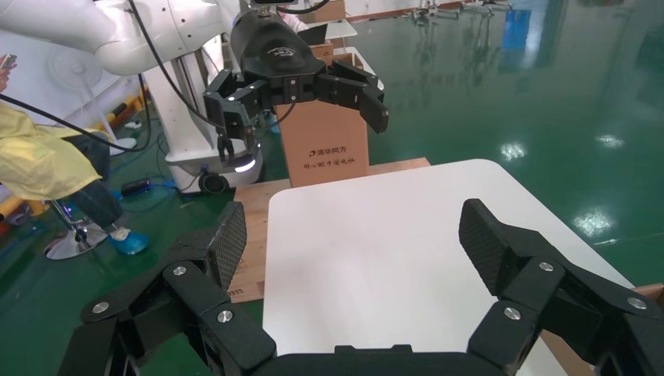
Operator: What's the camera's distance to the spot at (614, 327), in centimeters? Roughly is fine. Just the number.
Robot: 9
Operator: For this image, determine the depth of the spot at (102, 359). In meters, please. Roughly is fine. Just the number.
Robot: 0.07
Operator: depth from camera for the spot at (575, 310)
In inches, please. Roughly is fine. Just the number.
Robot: 4
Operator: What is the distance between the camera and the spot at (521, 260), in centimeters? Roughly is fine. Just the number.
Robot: 11
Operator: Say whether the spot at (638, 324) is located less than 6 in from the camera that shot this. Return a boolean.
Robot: True
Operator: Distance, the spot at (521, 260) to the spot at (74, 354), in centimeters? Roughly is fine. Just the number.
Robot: 12
